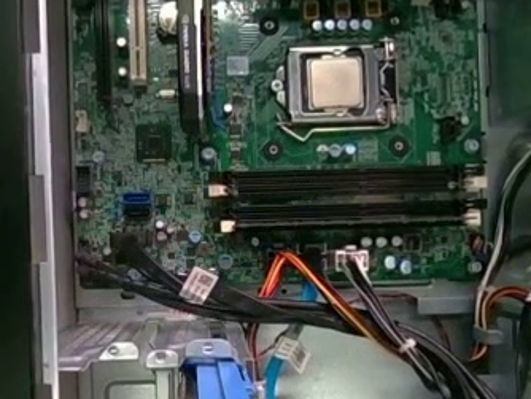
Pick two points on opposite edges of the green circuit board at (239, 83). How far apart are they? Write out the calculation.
Actual size ≈ 24.3 cm
Edges: (71, 85), (478, 81)
Size in pixels = √((478 - 71)² + (85 - 81)²) = 407 px
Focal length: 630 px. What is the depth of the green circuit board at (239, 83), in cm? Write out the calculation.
Distance from the camera = focal length · actual size / size in pixels = 630 · 24.3 / 407 = 37.6 cm
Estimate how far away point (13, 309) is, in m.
0.222
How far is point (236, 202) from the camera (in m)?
0.365
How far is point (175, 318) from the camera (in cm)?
36.7
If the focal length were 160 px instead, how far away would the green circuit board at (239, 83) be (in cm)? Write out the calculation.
Distance from the camera = focal length · actual size / size in pixels = 160 · 24.3 / 407 = 9.6 cm
